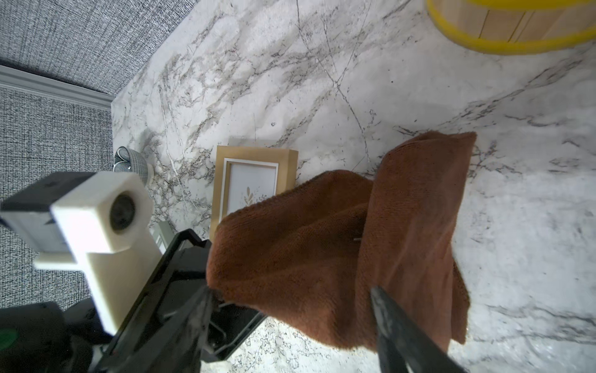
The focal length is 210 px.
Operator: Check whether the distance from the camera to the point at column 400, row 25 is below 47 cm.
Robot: yes
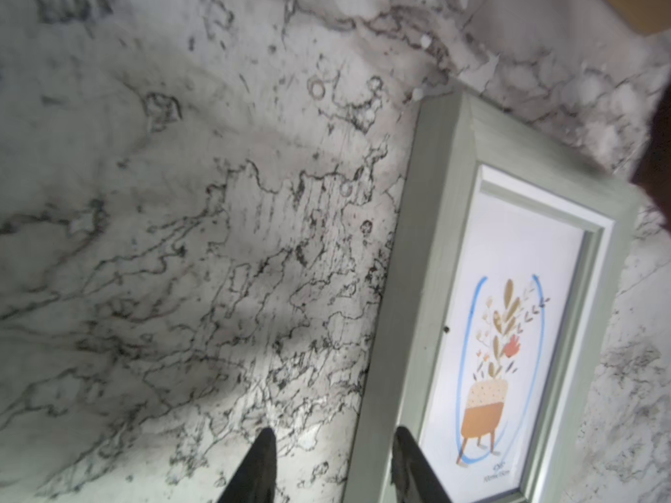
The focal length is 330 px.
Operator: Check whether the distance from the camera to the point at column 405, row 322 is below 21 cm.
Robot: yes
